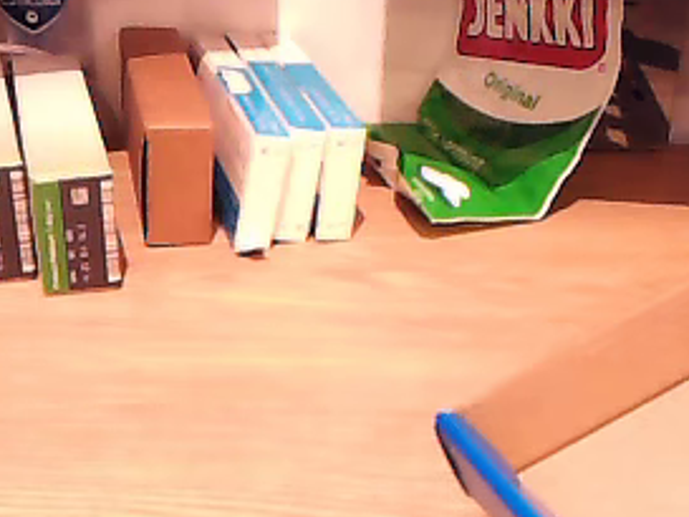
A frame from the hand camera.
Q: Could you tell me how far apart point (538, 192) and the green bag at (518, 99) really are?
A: Just about 5.8 cm.
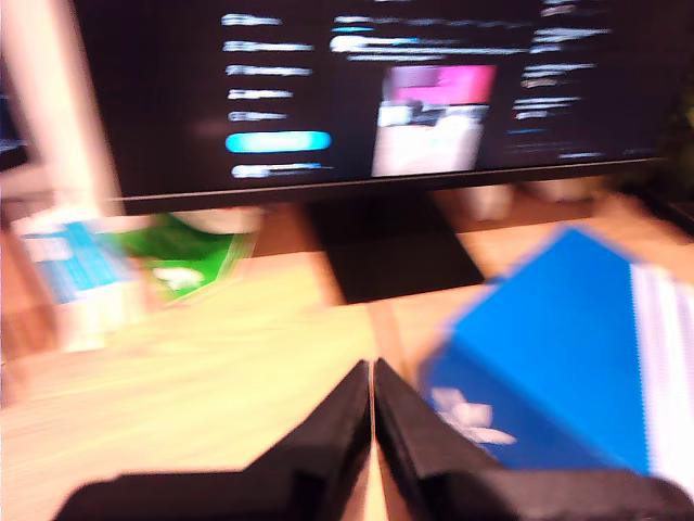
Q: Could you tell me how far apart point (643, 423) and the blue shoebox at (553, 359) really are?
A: Just about 6.2 cm.
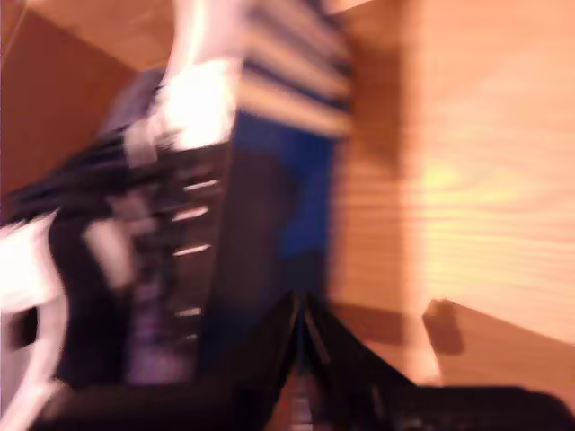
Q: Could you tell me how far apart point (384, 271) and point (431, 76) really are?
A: Just about 12.2 cm.
